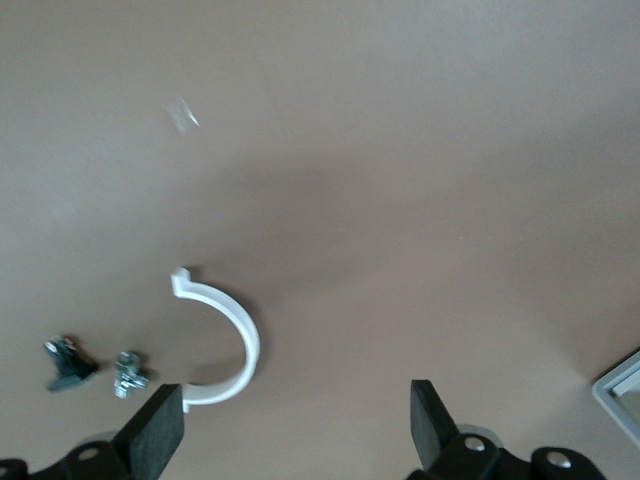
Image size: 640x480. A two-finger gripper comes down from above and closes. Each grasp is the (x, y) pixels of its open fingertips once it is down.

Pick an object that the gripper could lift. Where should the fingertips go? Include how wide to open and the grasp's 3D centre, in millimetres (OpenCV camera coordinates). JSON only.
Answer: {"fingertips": [[46, 380], [103, 364]], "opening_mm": 89, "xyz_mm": [-324, 167, 500]}

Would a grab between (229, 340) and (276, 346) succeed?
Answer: Yes

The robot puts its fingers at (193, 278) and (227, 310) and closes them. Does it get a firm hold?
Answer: No

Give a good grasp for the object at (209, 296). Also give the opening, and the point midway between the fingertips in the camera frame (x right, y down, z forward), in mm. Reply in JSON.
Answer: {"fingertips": [[238, 340], [266, 342]], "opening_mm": 34, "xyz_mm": [-86, 118, 470]}

